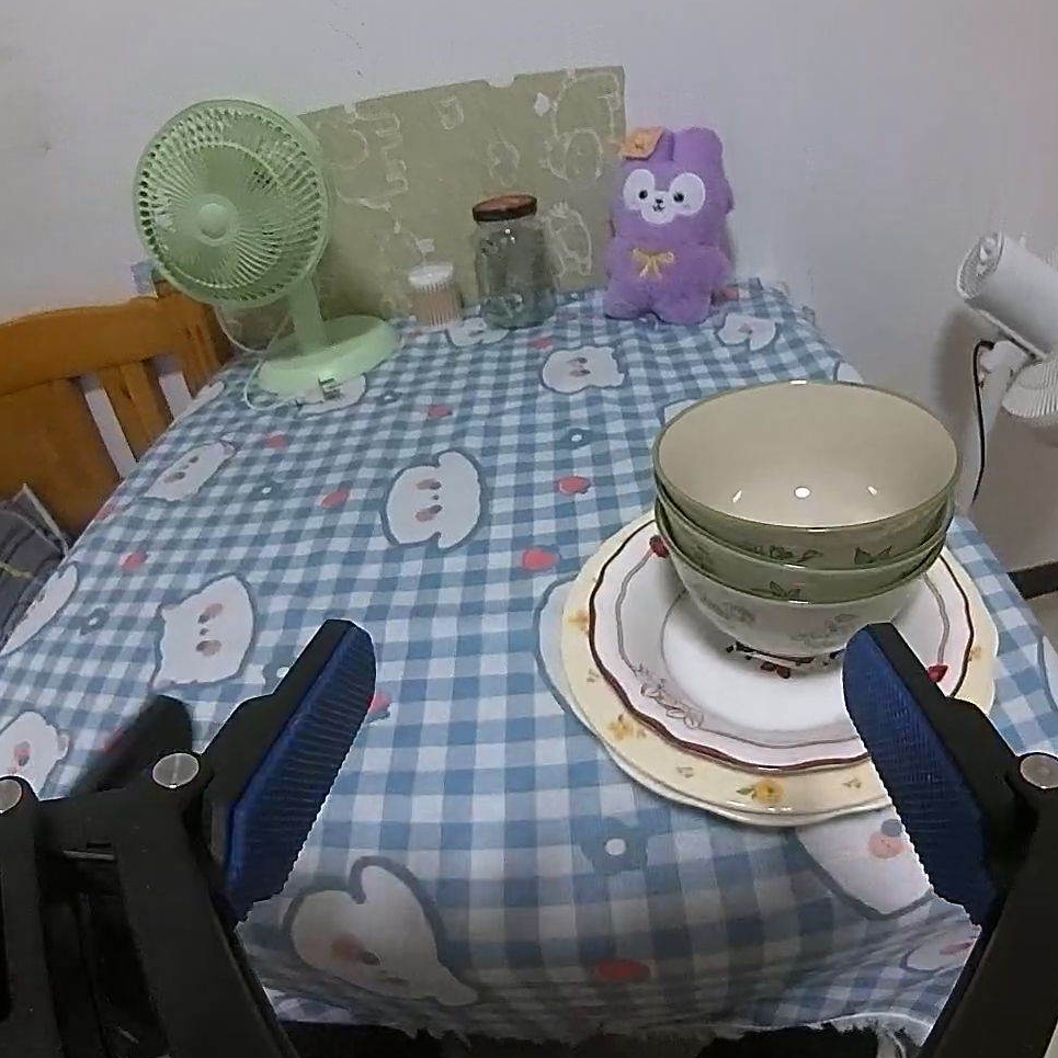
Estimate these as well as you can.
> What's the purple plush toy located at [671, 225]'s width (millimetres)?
126 mm.
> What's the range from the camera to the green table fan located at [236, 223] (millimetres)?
524 mm.
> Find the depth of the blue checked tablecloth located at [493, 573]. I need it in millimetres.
407 mm.
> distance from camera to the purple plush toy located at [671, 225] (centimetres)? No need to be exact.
68 cm.
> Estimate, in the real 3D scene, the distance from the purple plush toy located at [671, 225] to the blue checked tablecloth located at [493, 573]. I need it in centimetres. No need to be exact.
43 cm.
